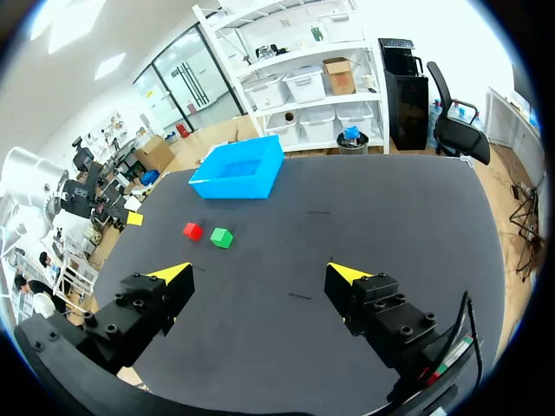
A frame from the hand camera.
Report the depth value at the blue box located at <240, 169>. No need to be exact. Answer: 22 inches
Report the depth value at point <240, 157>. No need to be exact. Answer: 22 inches
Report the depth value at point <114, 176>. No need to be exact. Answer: 113 inches
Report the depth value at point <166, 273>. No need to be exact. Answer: 3 inches
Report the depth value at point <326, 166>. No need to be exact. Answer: 16 inches
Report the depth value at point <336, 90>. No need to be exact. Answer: 43 inches
